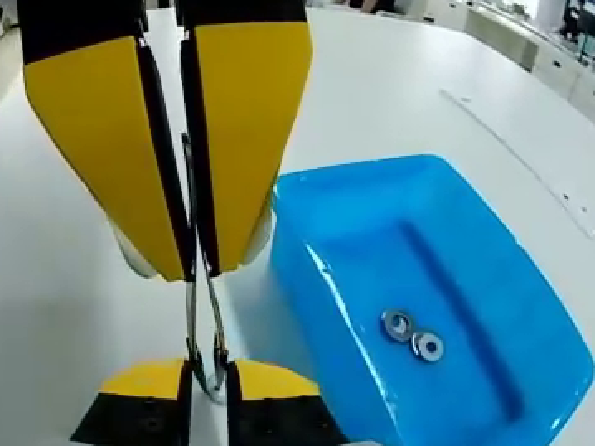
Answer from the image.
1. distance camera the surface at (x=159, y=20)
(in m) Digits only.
0.532
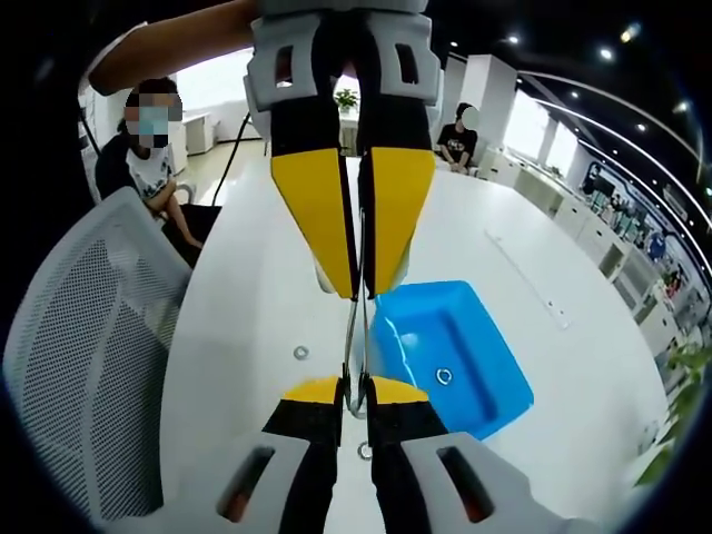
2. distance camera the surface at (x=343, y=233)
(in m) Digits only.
0.069
